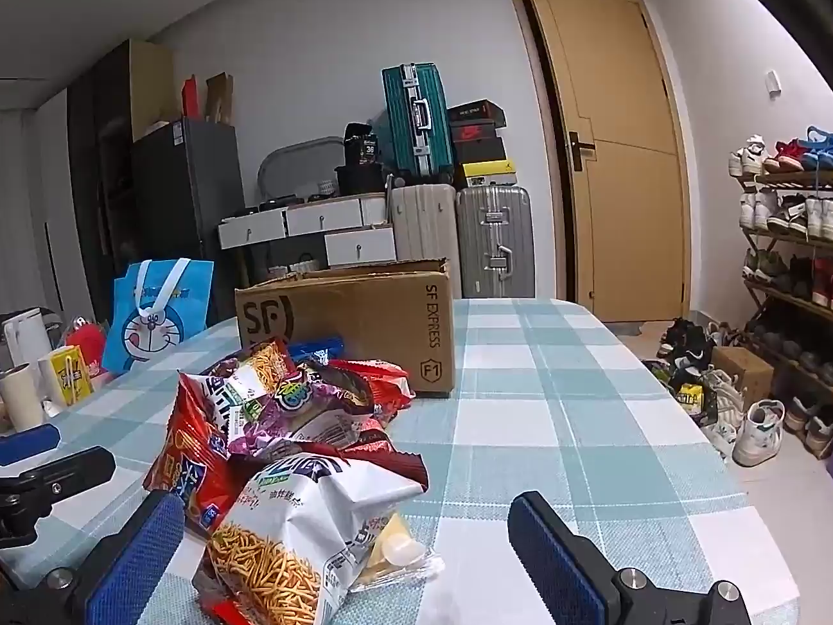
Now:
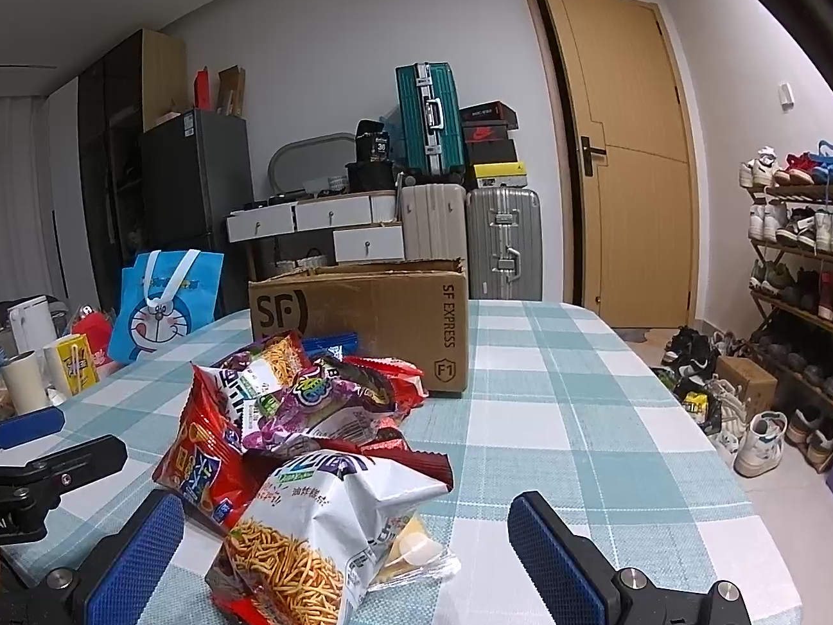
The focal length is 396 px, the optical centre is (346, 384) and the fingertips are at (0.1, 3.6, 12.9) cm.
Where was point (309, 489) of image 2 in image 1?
[284, 492]
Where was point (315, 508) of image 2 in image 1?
[290, 510]
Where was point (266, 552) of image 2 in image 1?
[244, 554]
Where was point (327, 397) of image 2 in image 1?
[308, 401]
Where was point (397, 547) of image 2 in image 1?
[379, 548]
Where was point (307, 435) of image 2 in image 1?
[290, 439]
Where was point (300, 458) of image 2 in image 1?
[279, 462]
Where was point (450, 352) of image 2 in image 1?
[435, 352]
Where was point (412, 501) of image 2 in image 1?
[387, 502]
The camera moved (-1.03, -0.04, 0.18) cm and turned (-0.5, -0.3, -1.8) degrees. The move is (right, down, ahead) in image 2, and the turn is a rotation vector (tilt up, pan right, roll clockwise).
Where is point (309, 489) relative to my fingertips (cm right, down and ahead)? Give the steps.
Same point in image 1: (284, 492)
Lens distortion: small
Without the rotation = (284, 492) rotated by (0.5, 0.3, 1.8) degrees = (283, 486)
Shift in x = 283 - 309 = -26 px
Pixels from centre = 283 - 346 = -63 px
Depth = (focal length * move right - pixels from centre * move ahead) / shift = (396 * (-1.03) - (-63) * 0.18) / (-26) = (-407.88 - (-11.34)) / (-26) = -396.54 / (-26) = 15.3 cm
Right of the camera: about -1.5 cm
Down from the camera: about 4.2 cm
Offset = (right, down, depth) - fingertips = (-1.5, 4.2, 15.3) - (0.1, 3.6, 12.9) = (-1.6, 0.6, 2.4) cm
Between the fingers? no
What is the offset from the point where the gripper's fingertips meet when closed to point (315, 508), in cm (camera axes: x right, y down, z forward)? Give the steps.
Same point in image 1: (290, 510)
Lens distortion: small
Without the rotation = (290, 510) rotated by (0.5, 0.3, 1.8) degrees = (288, 504)
Shift in x = 288 - 315 = -27 px
Pixels from centre = 288 - 346 = -58 px
Depth = (focal length * move right - pixels from centre * move ahead) / shift = (396 * (-1.03) - (-58) * 0.18) / (-27) = (-407.88 - (-10.44)) / (-27) = -397.44 / (-27) = 14.7 cm
Right of the camera: about -1.2 cm
Down from the camera: about 4.8 cm
Offset = (right, down, depth) - fingertips = (-1.2, 4.8, 14.7) - (0.1, 3.6, 12.9) = (-1.3, 1.2, 1.8) cm
Between the fingers? maybe
